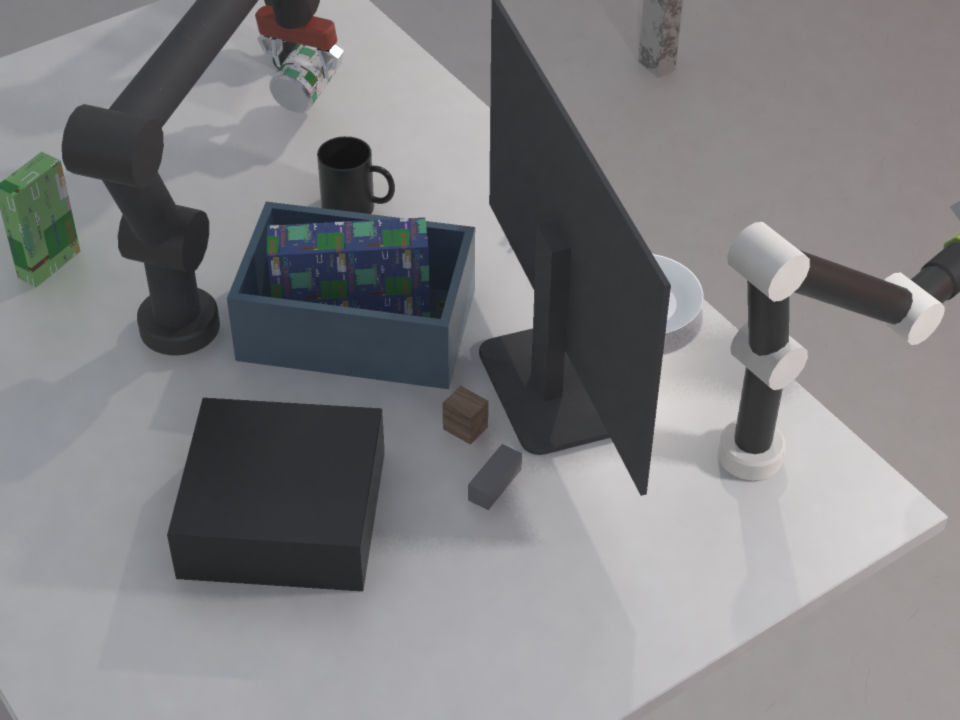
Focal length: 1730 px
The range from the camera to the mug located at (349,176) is 2.5 m.
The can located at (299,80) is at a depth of 2.6 m.
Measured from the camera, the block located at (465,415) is 2.2 m away.
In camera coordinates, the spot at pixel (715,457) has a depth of 2.3 m.
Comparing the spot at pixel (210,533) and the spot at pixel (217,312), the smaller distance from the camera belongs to the spot at pixel (210,533).
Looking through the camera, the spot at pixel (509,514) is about 2.2 m away.
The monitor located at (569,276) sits 2.2 m from the camera.
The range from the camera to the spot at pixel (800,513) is 2.2 m.
